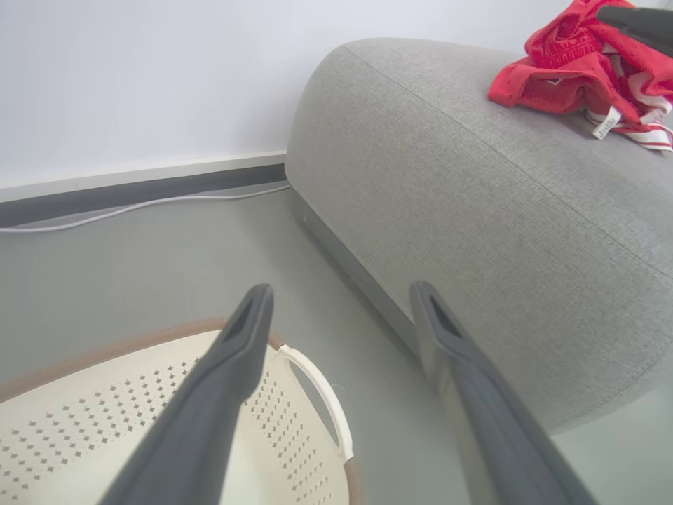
- How far is it from the seat at (495, 196) over to the red clothing at (573, 69)?
A: 0.07 meters B: 0.16 meters
- B
- What's the z-distance of the red clothing at (573, 69) from the camera?
A: 0.34 meters B: 2.40 meters C: 0.65 meters D: 1.25 meters
- A
- How far off is the seat at (495, 196) from whoever took this picture?
A: 0.33 meters B: 0.21 meters
- A
- What is the distance between the camera and point (62, 78)?
A: 0.47 meters B: 1.15 meters C: 0.73 meters
- A
